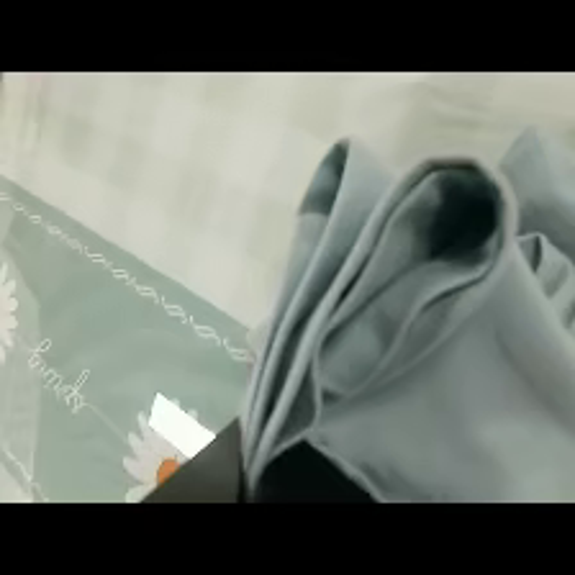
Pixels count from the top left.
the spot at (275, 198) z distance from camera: 35.4 cm.
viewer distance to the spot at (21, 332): 59.8 cm.
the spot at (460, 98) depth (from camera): 27.6 cm.
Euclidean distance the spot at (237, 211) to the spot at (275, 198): 3.3 cm.
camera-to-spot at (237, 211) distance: 37.7 cm.
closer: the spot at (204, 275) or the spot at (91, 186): The spot at (204, 275).
